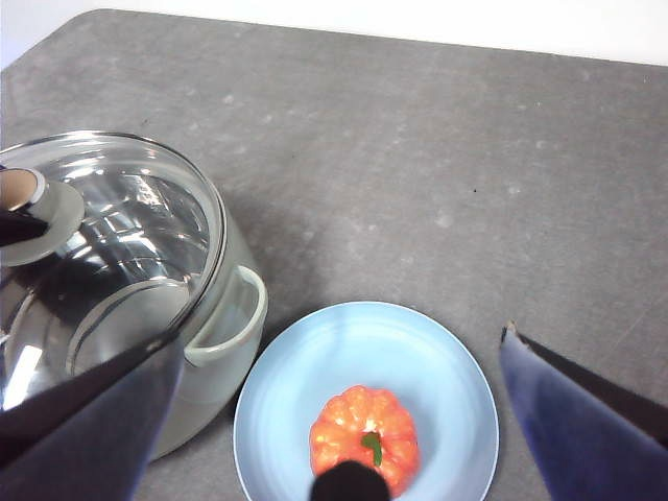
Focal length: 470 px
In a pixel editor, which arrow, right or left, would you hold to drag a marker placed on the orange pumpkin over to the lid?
Left.
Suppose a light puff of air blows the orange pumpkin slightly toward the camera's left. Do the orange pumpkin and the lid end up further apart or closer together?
Closer together.
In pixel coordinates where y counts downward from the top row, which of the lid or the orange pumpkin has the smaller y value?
The lid.
